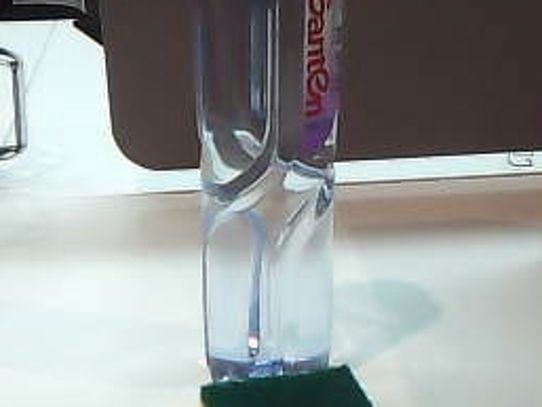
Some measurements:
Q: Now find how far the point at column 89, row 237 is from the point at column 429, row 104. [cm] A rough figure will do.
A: 27 cm.
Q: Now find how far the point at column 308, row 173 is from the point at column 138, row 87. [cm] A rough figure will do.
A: 30 cm.
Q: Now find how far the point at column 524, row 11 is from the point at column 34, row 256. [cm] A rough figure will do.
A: 38 cm.
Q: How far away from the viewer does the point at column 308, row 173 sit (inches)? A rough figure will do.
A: 17 in.
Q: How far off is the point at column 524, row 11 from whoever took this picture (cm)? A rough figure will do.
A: 70 cm.
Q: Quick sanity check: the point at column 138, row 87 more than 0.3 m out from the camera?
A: Yes.
